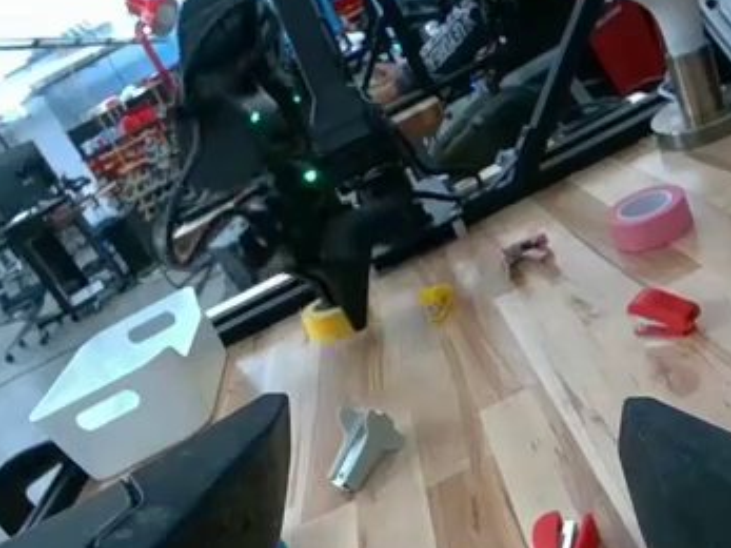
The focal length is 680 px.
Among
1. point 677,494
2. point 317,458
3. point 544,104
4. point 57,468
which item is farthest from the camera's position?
point 544,104

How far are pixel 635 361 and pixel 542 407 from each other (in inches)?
2.40

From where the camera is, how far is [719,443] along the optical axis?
0.271ft

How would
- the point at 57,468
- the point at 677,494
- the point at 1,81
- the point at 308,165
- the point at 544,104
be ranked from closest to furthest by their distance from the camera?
the point at 677,494, the point at 308,165, the point at 57,468, the point at 544,104, the point at 1,81

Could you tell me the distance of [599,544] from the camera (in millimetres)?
287

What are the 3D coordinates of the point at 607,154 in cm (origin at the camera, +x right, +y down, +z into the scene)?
(26.4, -12.9, 73.6)

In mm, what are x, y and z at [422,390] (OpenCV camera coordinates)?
(41, 84, 483)

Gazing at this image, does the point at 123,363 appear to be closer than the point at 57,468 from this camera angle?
No

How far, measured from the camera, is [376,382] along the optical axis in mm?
532

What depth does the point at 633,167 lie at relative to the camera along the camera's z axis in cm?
66.9

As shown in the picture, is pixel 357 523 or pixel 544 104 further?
pixel 544 104

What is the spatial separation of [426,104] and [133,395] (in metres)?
1.378

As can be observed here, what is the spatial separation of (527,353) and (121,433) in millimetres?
362

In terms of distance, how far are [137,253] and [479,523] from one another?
494.8cm

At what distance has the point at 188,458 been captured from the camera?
81 mm

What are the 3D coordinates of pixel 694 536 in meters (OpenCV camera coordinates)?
(0.042, 0.033, 0.082)

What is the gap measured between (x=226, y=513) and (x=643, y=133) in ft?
2.459

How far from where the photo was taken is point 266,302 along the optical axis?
800 mm

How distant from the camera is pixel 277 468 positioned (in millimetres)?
89

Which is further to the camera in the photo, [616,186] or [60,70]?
[60,70]

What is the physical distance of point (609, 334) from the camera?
1.415 ft

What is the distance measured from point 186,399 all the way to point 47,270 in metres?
4.749

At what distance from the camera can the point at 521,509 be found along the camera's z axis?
0.331 meters
